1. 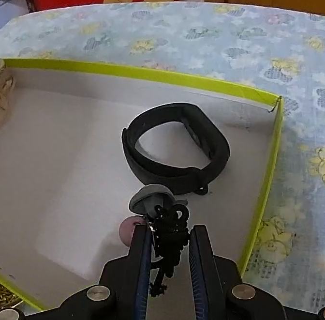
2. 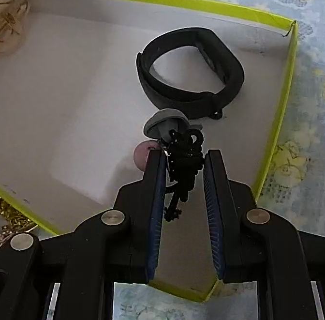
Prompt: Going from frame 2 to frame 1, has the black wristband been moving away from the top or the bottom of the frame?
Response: the top

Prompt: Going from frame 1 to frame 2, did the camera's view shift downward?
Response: yes

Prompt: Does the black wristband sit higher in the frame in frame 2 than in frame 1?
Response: yes

